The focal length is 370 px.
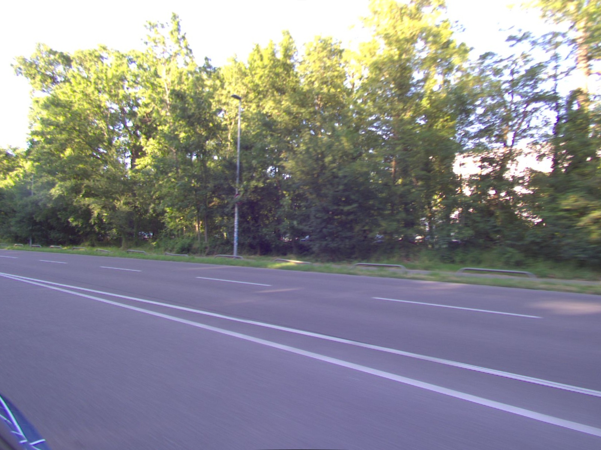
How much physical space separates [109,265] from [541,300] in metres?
15.8

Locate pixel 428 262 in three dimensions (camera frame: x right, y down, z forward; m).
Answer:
(5.03, 1.44, 14.71)

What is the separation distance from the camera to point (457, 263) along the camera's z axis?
48.0 feet

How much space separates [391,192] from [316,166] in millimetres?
3683

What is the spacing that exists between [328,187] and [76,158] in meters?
29.9

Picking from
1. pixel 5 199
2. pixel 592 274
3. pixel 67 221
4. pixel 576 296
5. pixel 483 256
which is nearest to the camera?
pixel 576 296

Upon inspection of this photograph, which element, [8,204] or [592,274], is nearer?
[592,274]

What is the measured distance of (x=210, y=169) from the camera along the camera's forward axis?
25.1 meters

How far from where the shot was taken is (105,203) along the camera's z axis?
2875cm

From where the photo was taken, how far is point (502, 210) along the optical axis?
15396 millimetres

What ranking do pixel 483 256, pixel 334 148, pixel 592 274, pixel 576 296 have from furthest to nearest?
pixel 334 148 → pixel 483 256 → pixel 592 274 → pixel 576 296

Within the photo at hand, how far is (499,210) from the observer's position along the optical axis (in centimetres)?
1538

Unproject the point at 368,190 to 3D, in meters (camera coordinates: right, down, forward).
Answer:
(3.49, -1.73, 19.18)

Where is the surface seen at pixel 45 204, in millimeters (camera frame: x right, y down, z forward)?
(-20121, -1587, 29781)

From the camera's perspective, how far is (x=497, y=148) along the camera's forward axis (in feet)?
54.5

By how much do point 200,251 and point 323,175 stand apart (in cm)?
1013

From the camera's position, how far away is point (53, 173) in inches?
1176

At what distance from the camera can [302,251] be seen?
22.8 metres

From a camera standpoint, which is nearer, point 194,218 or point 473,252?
point 473,252

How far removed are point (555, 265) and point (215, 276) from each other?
1142 cm

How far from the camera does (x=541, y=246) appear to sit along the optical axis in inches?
508

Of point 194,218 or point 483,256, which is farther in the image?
point 194,218

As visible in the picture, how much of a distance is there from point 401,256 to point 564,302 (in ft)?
29.0
